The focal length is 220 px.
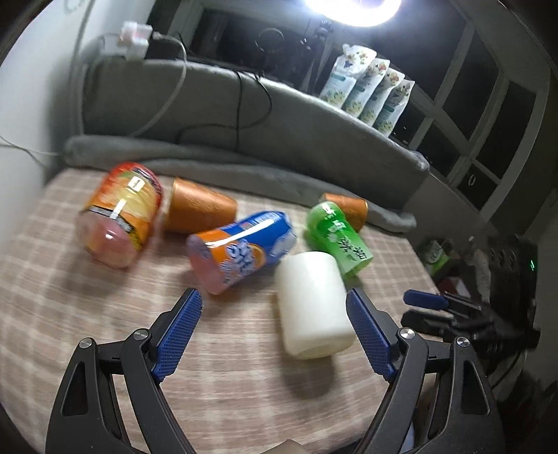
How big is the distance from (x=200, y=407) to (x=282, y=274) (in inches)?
5.95

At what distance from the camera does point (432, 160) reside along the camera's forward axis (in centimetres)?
129.9

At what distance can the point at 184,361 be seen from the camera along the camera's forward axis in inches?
6.02

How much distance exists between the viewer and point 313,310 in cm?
17.4

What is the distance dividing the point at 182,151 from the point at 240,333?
0.30 metres

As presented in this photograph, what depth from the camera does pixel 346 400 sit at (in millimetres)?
168

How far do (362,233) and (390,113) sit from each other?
0.40 m

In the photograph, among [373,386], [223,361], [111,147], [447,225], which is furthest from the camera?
[447,225]

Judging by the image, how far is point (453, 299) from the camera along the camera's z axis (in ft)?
0.60

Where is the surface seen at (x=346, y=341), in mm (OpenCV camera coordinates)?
(63, 95, 165)

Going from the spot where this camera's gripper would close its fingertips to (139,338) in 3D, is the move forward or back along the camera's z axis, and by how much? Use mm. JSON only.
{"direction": "back", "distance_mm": 65}

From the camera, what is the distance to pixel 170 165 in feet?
1.04

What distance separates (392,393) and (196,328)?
0.18 m

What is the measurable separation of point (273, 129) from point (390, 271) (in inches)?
13.61

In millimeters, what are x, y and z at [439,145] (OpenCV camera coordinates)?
(1276, -676, 1200)

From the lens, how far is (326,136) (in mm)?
373

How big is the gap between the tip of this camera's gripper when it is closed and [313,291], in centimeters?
6.9

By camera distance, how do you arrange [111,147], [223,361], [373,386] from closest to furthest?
1. [223,361]
2. [373,386]
3. [111,147]

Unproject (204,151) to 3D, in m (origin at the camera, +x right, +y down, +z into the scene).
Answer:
(-0.123, -0.142, 0.342)

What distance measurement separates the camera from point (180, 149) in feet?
1.06

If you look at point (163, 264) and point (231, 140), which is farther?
point (231, 140)

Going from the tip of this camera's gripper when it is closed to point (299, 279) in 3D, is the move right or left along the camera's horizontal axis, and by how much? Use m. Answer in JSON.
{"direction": "right", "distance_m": 0.023}

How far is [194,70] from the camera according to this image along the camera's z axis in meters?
0.26

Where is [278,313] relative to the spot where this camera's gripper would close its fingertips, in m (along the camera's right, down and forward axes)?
(0.003, 0.056, 0.099)

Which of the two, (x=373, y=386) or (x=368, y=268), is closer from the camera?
(x=373, y=386)

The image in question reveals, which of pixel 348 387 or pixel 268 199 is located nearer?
pixel 348 387
